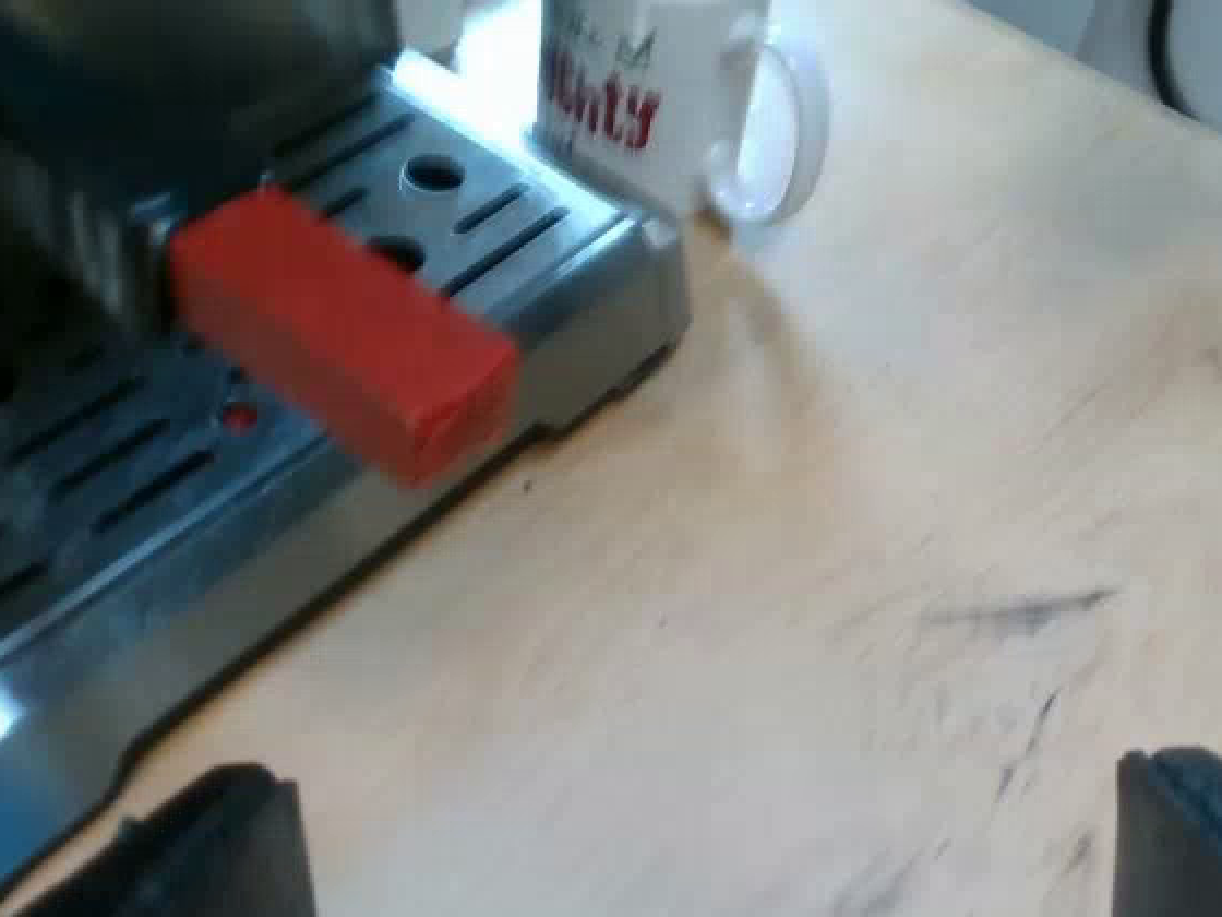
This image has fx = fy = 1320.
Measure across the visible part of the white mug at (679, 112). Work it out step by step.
Real size: about 11.1 cm
Edge pixels: (537, 112), (828, 112)
Size in the image = 828 - 537 = 291 px
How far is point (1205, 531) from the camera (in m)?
0.449
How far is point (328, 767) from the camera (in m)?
0.345
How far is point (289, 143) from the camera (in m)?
0.413
